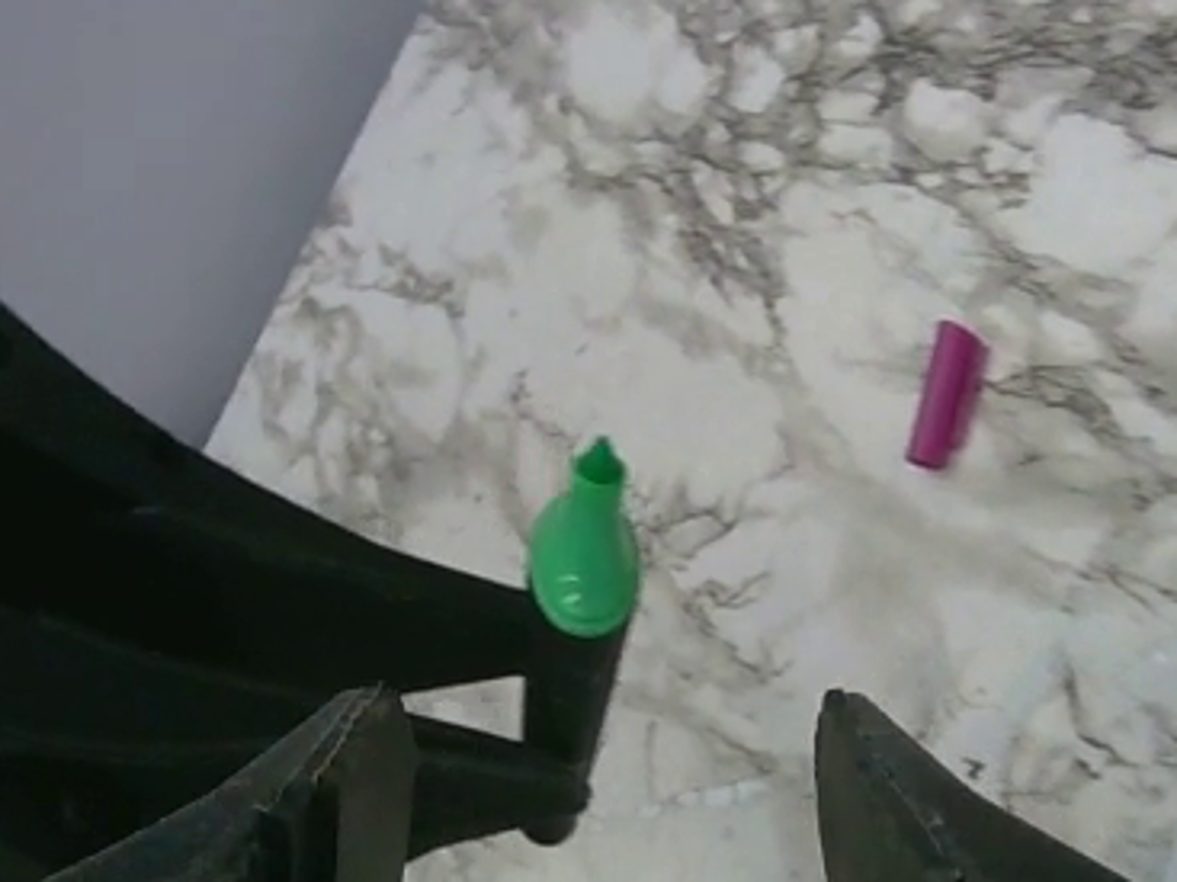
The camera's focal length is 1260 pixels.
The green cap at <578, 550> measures 1.5 centimeters across.
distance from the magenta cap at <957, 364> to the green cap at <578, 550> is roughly 20.7 centimeters
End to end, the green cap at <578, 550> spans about 2.7 centimeters.
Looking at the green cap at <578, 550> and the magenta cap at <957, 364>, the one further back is the magenta cap.
